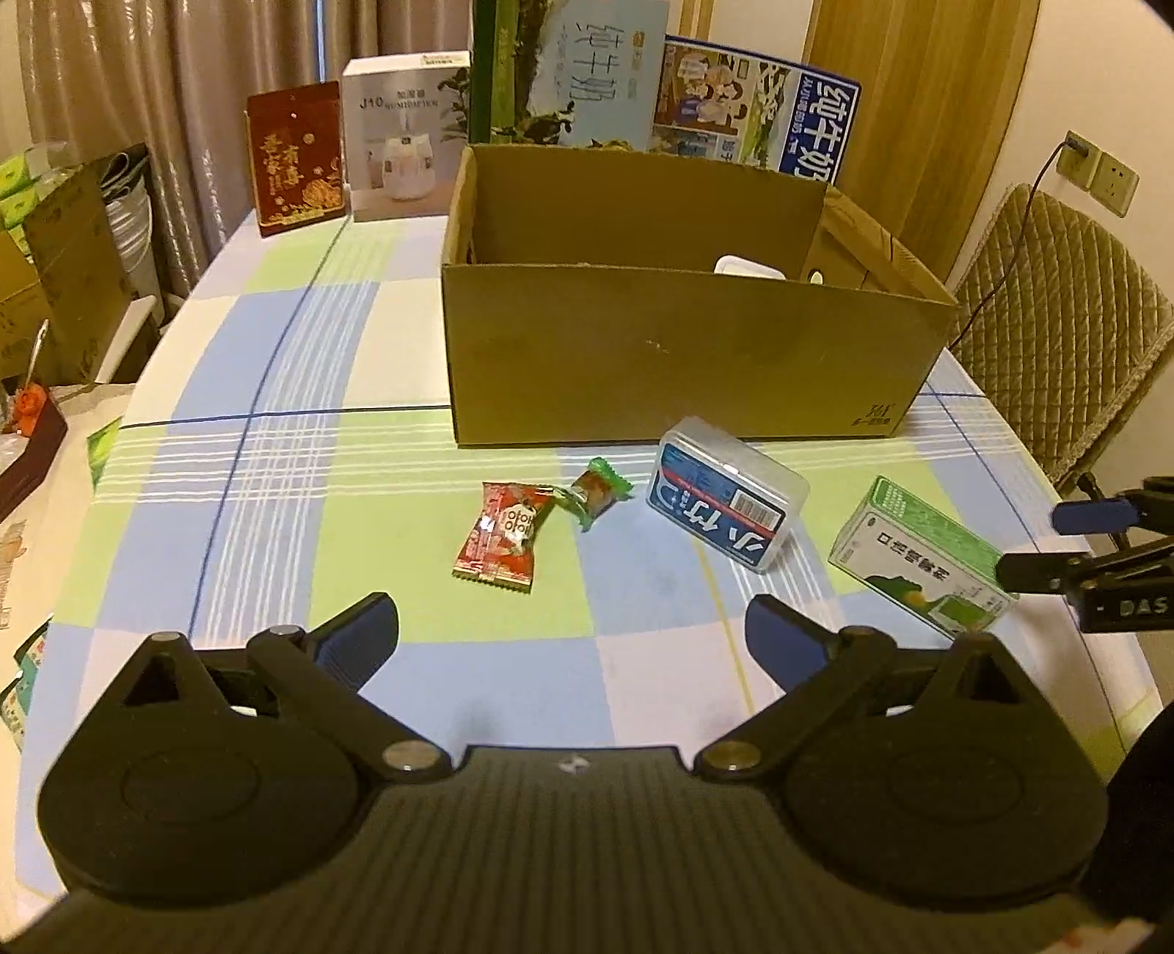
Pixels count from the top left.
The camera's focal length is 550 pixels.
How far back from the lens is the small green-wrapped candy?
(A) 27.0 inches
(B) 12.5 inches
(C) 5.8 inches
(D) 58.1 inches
B
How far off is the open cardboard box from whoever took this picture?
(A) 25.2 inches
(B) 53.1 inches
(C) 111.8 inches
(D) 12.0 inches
D
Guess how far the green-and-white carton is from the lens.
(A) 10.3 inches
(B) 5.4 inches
A
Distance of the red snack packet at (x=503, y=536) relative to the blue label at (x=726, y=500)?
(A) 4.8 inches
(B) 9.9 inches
A
